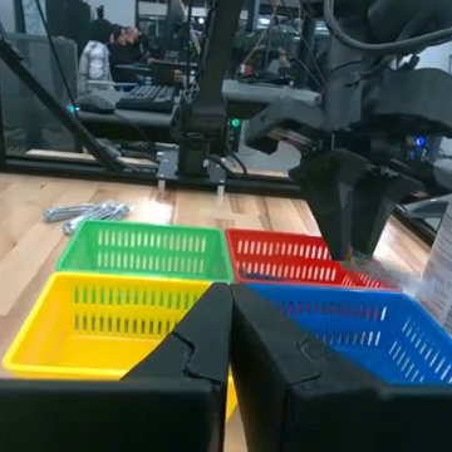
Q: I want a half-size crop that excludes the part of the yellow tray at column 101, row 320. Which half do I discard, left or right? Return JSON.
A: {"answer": "left"}
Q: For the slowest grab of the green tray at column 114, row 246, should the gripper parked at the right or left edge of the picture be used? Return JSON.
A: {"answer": "right"}
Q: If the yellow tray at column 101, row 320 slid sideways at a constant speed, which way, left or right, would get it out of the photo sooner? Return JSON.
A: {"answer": "left"}
